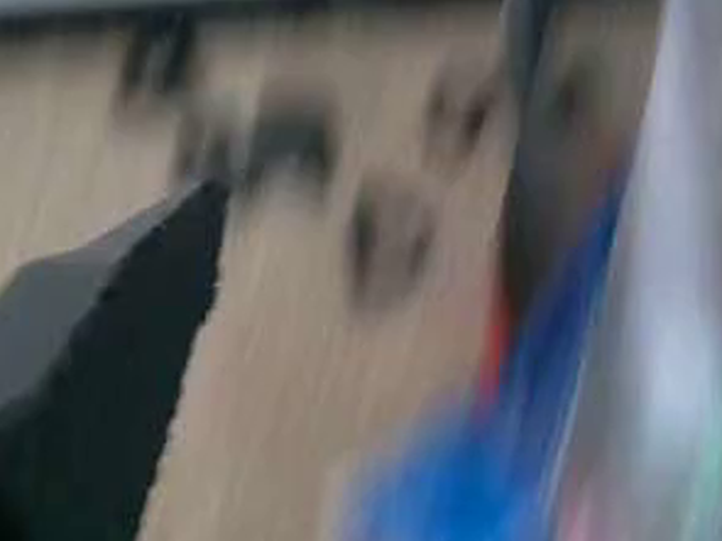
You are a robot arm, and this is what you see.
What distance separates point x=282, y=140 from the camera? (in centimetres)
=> 59.4
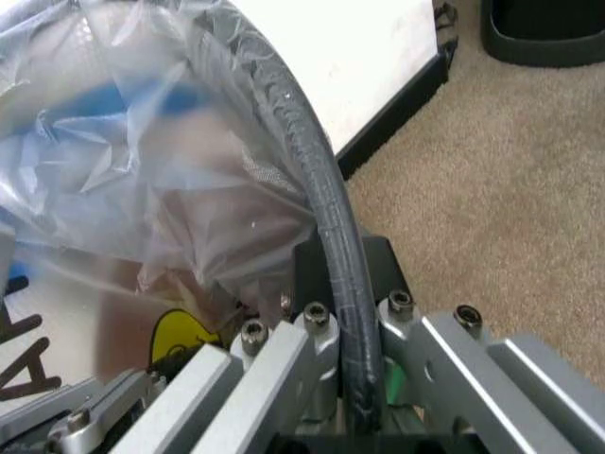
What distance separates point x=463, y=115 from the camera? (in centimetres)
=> 51.1
